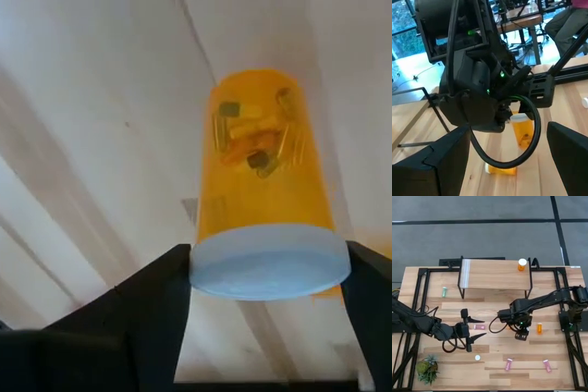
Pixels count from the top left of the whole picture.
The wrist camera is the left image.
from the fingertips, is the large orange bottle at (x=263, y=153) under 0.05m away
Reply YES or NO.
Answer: YES
